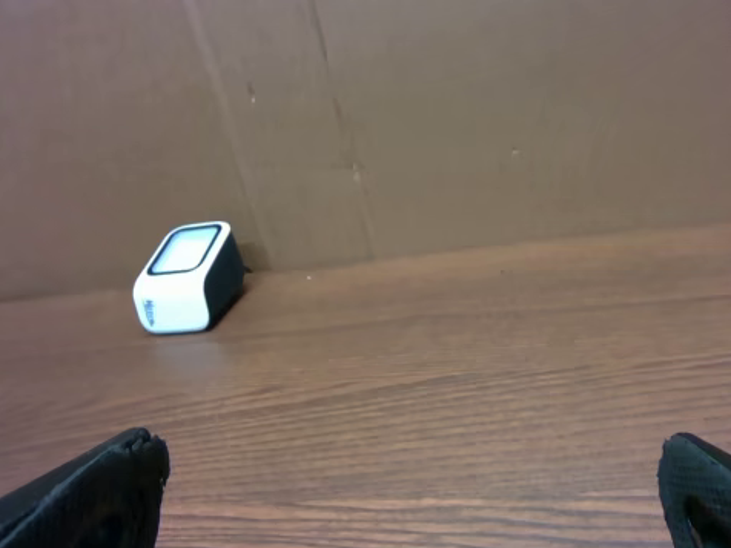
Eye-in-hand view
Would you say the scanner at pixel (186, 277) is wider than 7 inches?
no
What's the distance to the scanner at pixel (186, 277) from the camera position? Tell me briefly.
Approximately 21.3 inches.
